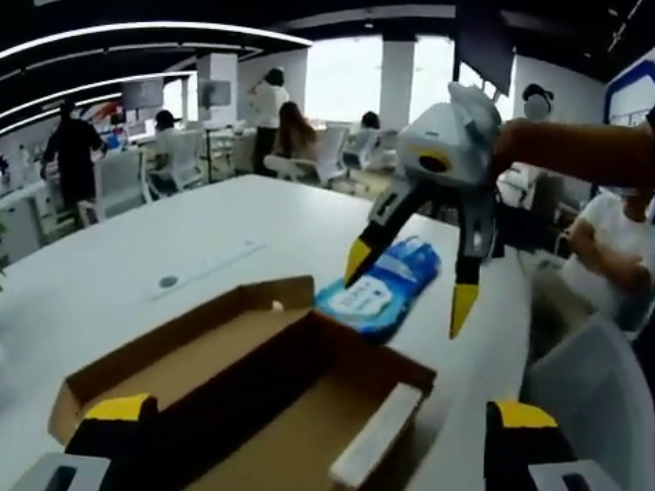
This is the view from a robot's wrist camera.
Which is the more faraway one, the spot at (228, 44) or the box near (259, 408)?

The spot at (228, 44)

